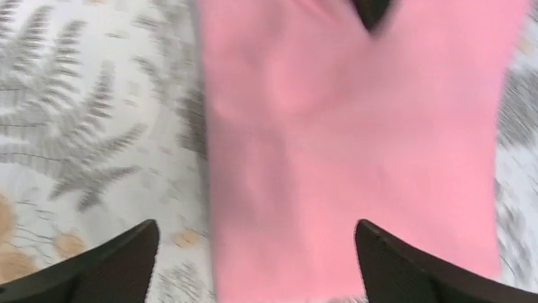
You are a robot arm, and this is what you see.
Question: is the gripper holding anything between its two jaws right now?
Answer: No, there's nothing gripped between the two jaws.

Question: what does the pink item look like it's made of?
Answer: soft fabric

Question: Going 15cm along the direction the fingers point: short of the spot @ <350, 123> still? Return a boolean.
Answer: False

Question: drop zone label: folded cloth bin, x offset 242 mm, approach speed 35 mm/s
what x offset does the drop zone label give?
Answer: The x offset is 242 mm.

Question: Determine the left-right offset of the spot @ <350, 123> from the fingertips.
Answer: For the spot @ <350, 123>: 6.4cm right.

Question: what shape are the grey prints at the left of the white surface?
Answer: feathery, fern-like leaves

